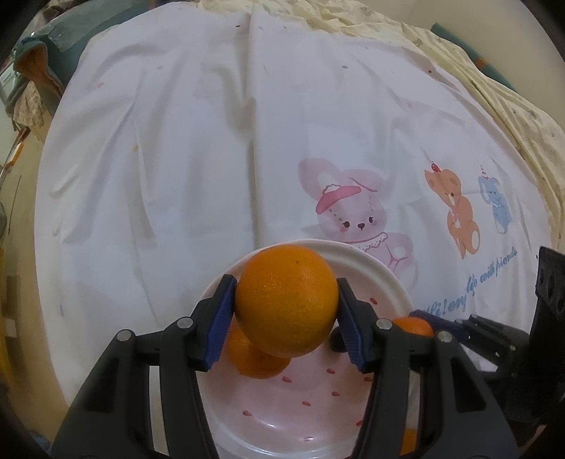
Does the large round orange fit in 2 cm of space side to side? No
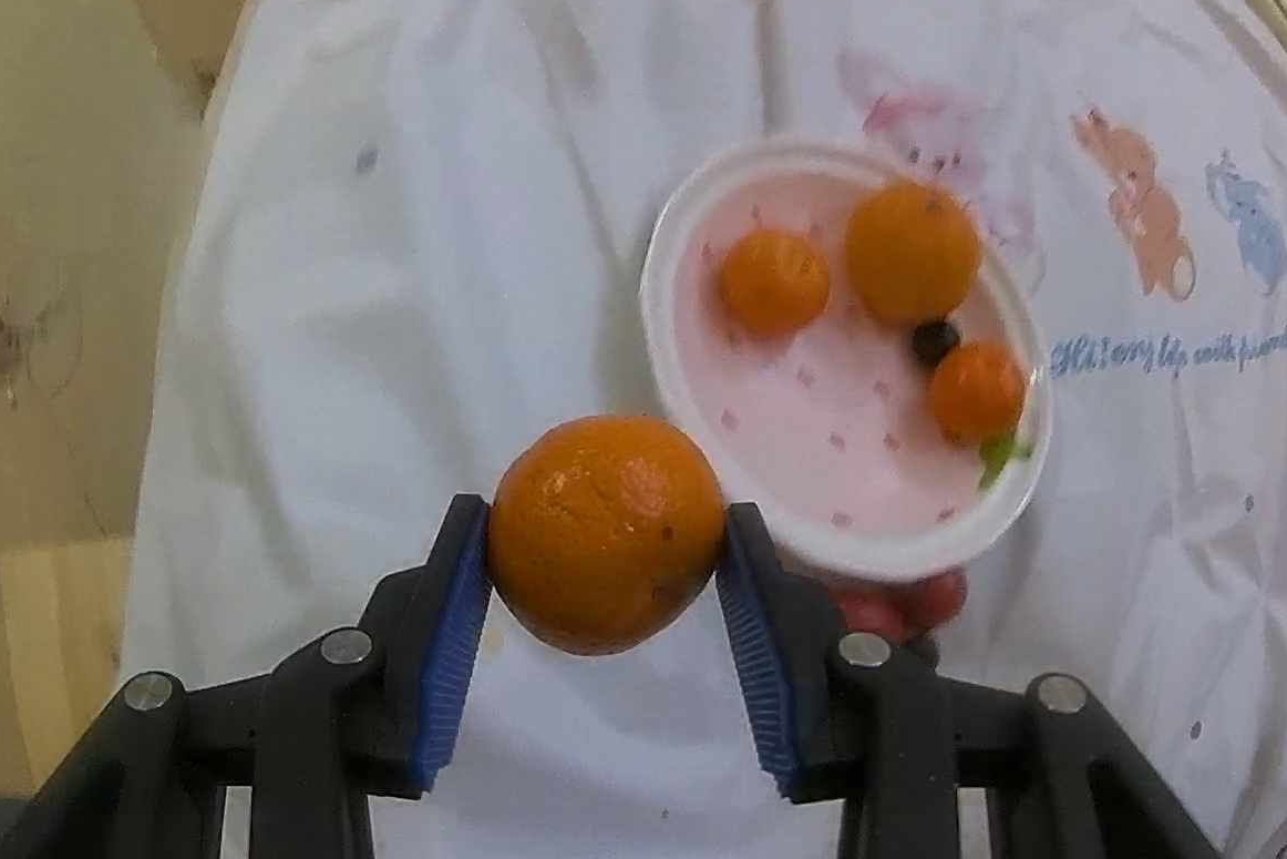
Does the small orange fit in 9.4 cm of space side to side? Yes
